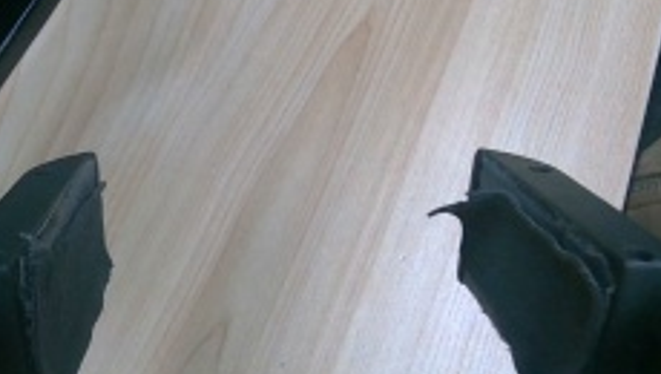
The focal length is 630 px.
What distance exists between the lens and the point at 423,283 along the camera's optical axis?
239mm

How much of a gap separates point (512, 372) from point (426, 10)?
155 mm

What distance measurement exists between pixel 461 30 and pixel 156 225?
0.16 meters

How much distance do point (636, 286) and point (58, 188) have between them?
77 mm

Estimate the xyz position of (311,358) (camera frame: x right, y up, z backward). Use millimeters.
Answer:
(-7, -61, -222)

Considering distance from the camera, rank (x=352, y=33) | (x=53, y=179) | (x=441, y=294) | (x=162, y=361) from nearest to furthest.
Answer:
(x=53, y=179), (x=162, y=361), (x=441, y=294), (x=352, y=33)

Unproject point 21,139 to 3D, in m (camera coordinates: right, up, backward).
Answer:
(-0.124, 0.019, -0.236)

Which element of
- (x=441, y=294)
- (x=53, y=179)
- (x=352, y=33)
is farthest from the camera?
(x=352, y=33)

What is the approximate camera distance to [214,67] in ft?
0.85

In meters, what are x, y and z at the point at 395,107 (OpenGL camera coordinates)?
(0.025, 0.032, -0.264)

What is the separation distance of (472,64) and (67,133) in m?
0.17

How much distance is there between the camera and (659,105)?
35.3 cm

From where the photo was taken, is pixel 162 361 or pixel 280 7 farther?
pixel 280 7

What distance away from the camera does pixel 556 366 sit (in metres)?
0.09

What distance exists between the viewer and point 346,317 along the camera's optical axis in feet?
0.75

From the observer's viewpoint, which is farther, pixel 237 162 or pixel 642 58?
pixel 642 58

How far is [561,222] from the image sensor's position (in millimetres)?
86

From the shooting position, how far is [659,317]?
7.7 cm

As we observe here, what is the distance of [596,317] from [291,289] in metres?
0.16

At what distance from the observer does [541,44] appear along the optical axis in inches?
11.25

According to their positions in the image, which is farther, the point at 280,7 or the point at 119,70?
the point at 280,7

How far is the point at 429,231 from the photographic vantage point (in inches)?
9.71

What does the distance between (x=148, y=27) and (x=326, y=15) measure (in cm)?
7.7
